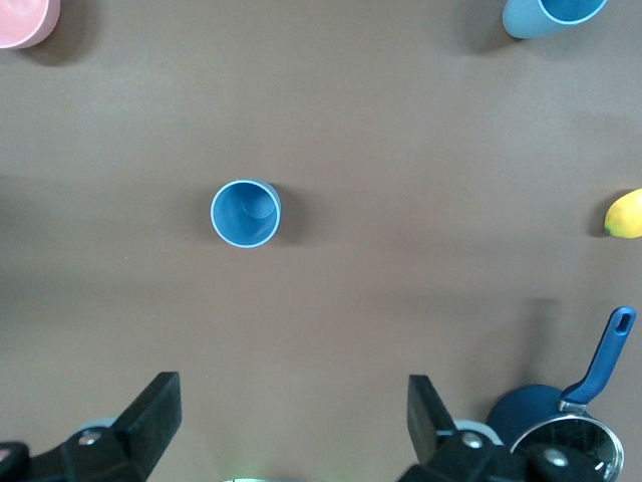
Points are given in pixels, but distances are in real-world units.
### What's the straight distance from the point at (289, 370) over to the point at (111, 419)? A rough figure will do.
~0.30 metres.

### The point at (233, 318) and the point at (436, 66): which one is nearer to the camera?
The point at (436, 66).

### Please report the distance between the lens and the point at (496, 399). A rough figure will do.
~0.63 metres.

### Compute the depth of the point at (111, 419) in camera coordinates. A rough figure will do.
~0.63 metres.

